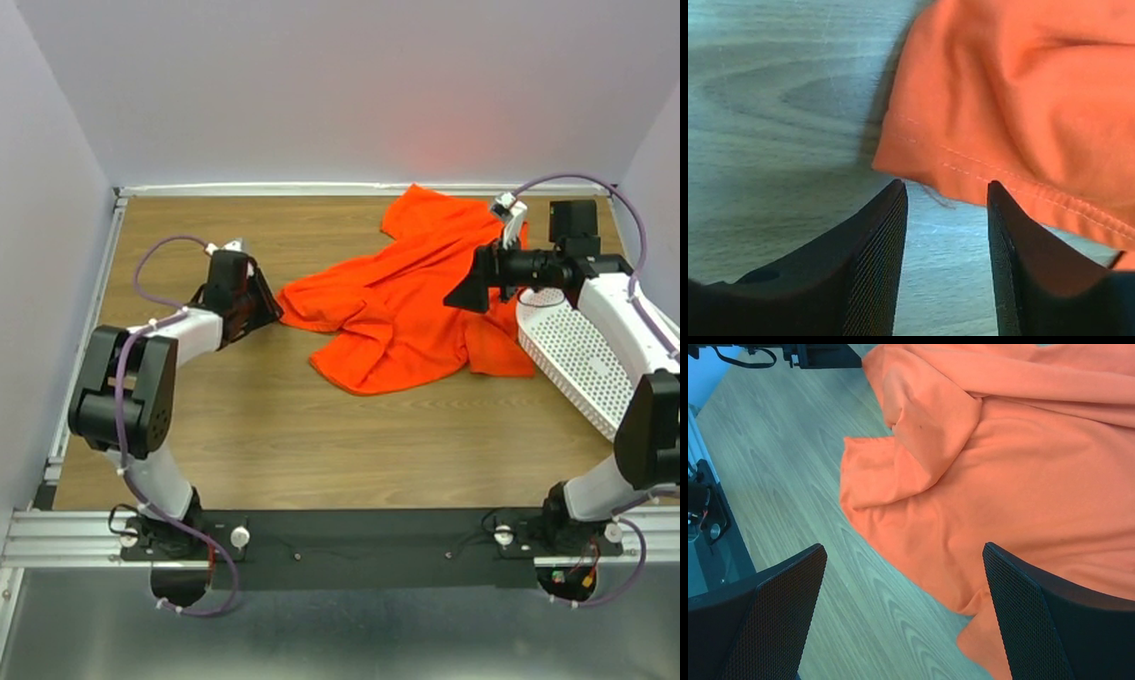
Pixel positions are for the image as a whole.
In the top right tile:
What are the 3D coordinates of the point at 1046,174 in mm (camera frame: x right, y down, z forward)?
(52, 3, 171)

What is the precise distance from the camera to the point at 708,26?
0.467 feet

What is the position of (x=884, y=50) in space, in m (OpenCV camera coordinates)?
(-0.010, -0.042, 0.162)

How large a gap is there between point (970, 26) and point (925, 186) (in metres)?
0.063

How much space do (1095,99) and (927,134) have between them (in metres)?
0.066

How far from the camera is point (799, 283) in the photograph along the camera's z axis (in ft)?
0.244

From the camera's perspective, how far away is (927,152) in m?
0.163

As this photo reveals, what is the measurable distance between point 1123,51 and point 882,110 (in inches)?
3.76

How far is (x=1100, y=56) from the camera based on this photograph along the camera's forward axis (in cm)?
16.3

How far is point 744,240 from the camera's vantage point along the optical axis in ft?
0.524

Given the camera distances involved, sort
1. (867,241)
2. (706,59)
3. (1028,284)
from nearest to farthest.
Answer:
(1028,284)
(867,241)
(706,59)

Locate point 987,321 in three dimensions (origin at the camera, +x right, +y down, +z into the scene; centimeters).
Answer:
(3.4, 6.8, 20.2)

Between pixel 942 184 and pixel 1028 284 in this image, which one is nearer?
pixel 1028 284

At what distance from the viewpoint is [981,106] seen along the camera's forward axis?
16.4 centimetres

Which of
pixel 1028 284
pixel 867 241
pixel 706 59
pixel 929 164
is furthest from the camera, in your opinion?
pixel 929 164

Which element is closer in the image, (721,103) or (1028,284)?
(1028,284)

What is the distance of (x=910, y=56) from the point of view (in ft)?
0.516

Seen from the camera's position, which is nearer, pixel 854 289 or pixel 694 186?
pixel 854 289

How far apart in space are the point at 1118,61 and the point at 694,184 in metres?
0.155

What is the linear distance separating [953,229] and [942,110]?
0.052m

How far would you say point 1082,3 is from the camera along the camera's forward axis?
15.9 cm

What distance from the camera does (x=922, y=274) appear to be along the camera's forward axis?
0.186 m

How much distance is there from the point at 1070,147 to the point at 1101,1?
0.188 feet
